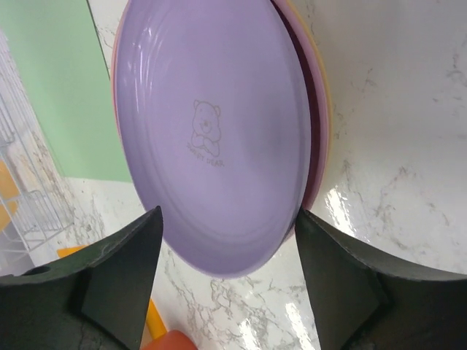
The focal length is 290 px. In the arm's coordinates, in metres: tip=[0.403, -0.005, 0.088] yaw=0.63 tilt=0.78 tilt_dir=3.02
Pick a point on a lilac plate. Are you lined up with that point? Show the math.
Lilac plate: pixel (211, 100)
Where the gripper would land if lowered vertically: (266, 190)
Offset right in the picture ≈ -0.048 m
Offset up in the picture ≈ 0.052 m
Picture right, in the arm's axes = (cos(yaw), sin(yaw)) = (cos(0.63), sin(0.63)) = (0.808, 0.589)
Picture up, in the arm's axes = (-sin(yaw), cos(yaw)) = (-0.589, 0.808)
Move = offset right · picture right + offset up · picture up = -0.048 · (0.808, 0.589) + 0.052 · (-0.589, 0.808) = (-0.069, 0.014) m
Target = tip + move = (0.403, -0.005) + (-0.069, 0.014) = (0.334, 0.009) m
Distance to move = √((-0.069)² + 0.014²) = 0.070 m
Lined up (within 0.02 m)? 0.070 ≥ 0.02, so no
